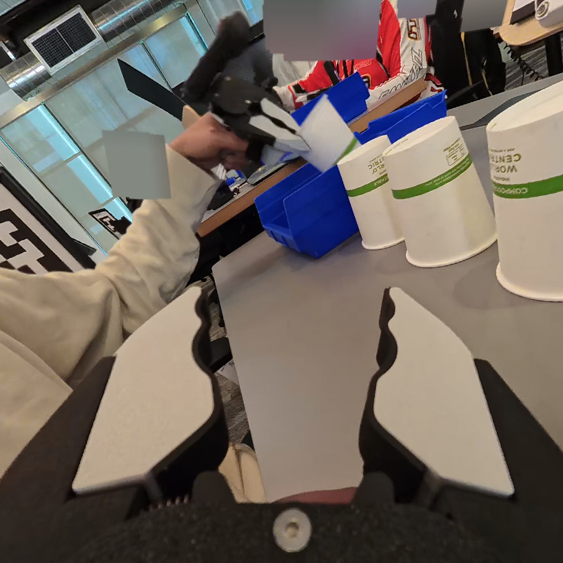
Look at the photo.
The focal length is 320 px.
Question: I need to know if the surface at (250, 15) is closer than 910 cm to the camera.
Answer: yes

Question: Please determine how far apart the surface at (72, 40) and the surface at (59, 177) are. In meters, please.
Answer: 1.73 m

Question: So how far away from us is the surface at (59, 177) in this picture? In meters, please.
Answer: 4.73 m

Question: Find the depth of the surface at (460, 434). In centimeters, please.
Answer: 6 cm

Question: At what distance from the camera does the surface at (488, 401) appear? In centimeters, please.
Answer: 7 cm

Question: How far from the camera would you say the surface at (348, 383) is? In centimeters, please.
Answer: 23 cm

